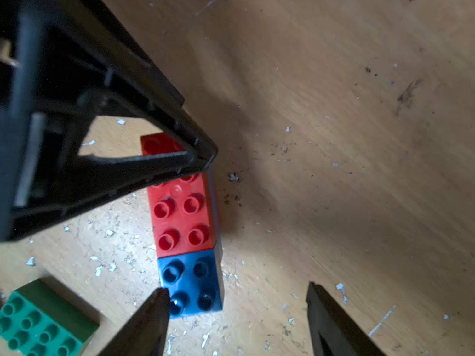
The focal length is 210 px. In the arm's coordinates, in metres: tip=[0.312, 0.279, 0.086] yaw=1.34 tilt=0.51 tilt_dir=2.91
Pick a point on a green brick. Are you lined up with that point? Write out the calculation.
Green brick: pixel (43, 328)
Spot straight below the gripper: (234, 250)
Error right in the picture ≈ -0.139 m
Error up in the picture ≈ -0.049 m
Picture right, in the arm's axes = (cos(yaw), sin(yaw)) = (cos(1.34), sin(1.34)) = (0.229, 0.973)
Picture up, in the arm's axes = (-sin(yaw), cos(yaw)) = (-0.973, 0.229)
Move = error right · picture right + error up · picture up = -0.139 · (0.229, 0.973) + (-0.049) · (-0.973, 0.229) = (0.016, -0.146) m
Target = tip + move = (0.312, 0.279) + (0.016, -0.146) = (0.328, 0.133) m
Distance to move = √(0.016² + (-0.146)²) = 0.147 m
Lined up (within 0.02 m)? 0.147 ≥ 0.02, so no
